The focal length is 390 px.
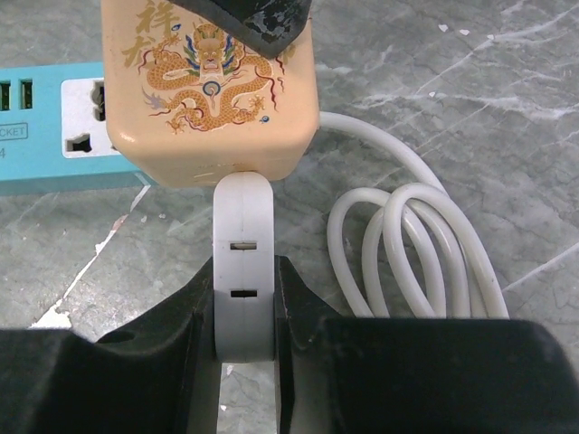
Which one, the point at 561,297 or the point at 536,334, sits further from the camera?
the point at 561,297

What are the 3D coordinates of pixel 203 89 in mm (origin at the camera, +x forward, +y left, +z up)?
(99, 22, 33)

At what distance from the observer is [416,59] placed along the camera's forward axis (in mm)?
199

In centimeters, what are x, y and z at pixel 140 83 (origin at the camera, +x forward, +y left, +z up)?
(9.8, 3.8, 3.4)

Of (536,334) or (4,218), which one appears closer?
(536,334)

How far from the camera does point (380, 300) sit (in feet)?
0.596

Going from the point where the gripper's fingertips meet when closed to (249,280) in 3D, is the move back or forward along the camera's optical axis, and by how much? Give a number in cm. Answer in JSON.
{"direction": "back", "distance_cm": 4.4}

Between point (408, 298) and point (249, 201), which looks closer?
point (249, 201)

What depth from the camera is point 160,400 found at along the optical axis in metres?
0.067

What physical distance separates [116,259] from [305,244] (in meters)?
0.091

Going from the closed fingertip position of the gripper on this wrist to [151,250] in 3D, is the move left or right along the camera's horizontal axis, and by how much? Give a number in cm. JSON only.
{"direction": "left", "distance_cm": 5.2}

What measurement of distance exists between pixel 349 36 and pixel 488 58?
0.230 feet

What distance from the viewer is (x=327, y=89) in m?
0.195

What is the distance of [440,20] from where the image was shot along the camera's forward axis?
0.660 ft

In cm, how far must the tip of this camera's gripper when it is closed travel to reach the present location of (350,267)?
6.0

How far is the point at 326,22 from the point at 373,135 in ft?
0.219

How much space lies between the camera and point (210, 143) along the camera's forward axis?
10.0 cm

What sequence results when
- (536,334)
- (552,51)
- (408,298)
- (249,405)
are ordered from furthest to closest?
(552,51) → (249,405) → (408,298) → (536,334)

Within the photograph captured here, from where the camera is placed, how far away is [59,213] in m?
0.184

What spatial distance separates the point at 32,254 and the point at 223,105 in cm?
14.3

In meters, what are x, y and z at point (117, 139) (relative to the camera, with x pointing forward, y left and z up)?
(0.098, 0.044, 0.020)

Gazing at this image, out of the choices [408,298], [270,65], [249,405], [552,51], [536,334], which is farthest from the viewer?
[552,51]

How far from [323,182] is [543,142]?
11.0 cm

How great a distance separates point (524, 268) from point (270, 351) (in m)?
0.145

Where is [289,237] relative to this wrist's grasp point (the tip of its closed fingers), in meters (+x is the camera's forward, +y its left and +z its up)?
(0.040, -0.014, 0.008)

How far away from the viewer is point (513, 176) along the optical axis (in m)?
0.196

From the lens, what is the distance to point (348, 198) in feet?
0.591
